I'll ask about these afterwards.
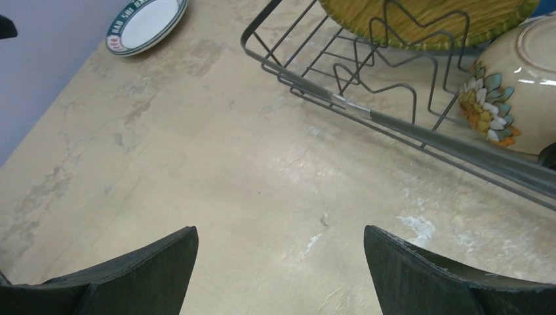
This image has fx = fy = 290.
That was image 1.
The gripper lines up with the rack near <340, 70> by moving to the right.
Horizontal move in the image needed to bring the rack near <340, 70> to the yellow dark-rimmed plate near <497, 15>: right.
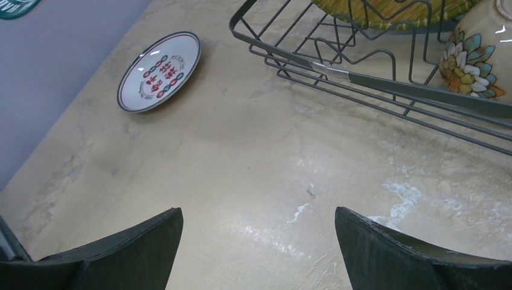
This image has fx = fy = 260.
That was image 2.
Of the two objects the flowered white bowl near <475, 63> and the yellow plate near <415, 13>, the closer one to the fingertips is the flowered white bowl.
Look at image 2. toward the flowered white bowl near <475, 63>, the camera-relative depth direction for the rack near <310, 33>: closer
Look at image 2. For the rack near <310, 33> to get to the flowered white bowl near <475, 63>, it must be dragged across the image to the right.
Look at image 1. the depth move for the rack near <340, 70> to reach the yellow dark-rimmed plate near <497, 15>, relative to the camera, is closer
